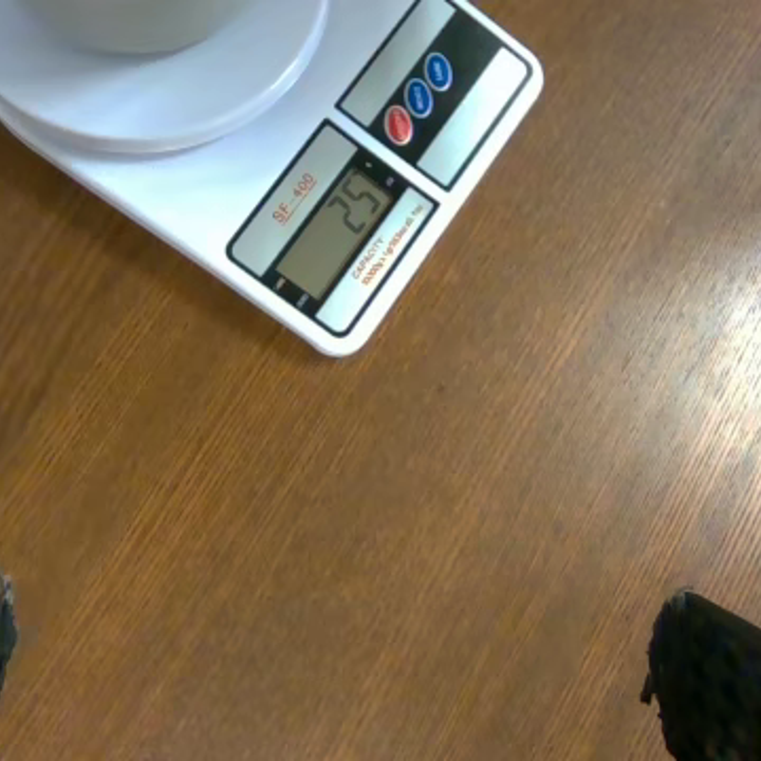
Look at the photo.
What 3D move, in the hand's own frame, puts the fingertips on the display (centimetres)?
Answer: Approximately 0.4 centimetres to the right, 1.5 centimetres up and 19.6 centimetres forward.
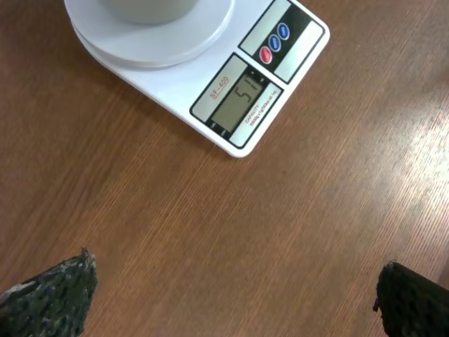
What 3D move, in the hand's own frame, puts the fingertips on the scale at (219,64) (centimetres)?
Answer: Approximately 1.9 centimetres to the left, 3.8 centimetres up and 20.6 centimetres forward.
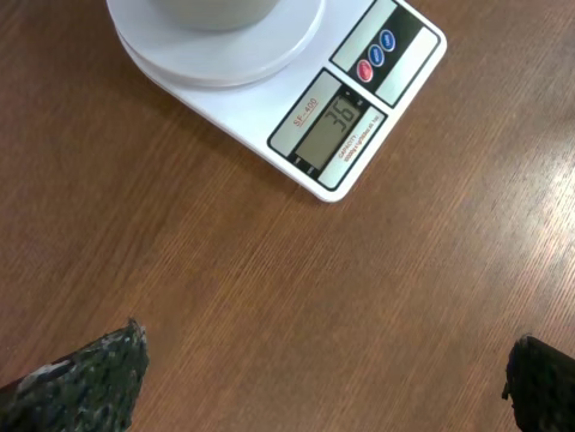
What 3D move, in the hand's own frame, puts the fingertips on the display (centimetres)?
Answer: Approximately 0.3 centimetres to the right, 1.3 centimetres up and 19.5 centimetres forward.
